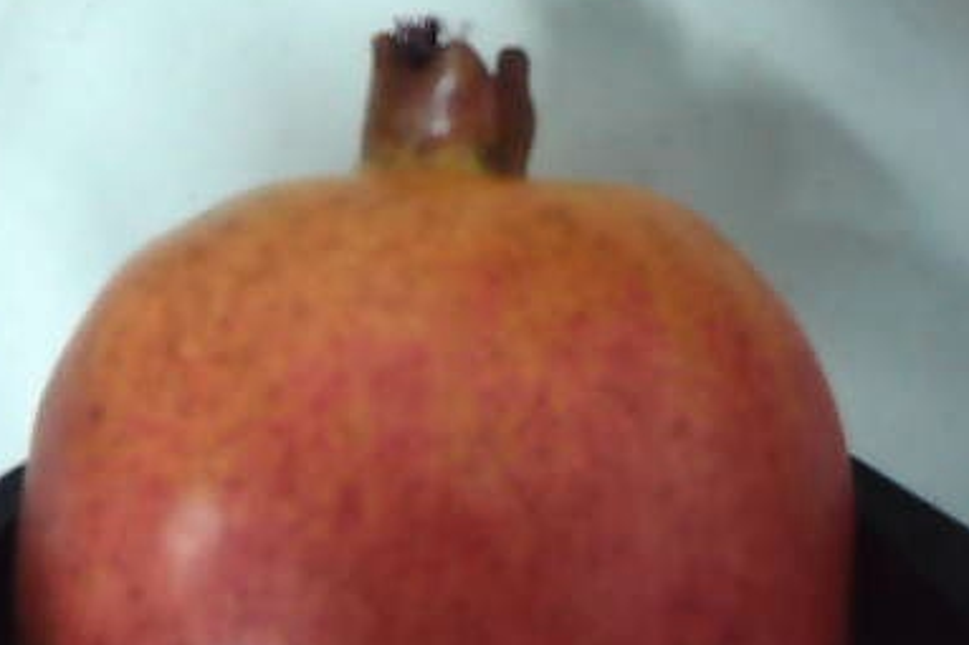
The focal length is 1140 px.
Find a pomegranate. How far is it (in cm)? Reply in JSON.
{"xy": [436, 502], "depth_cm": 7.6}
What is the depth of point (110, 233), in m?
0.16
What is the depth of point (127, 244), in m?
0.16
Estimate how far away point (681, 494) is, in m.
0.08
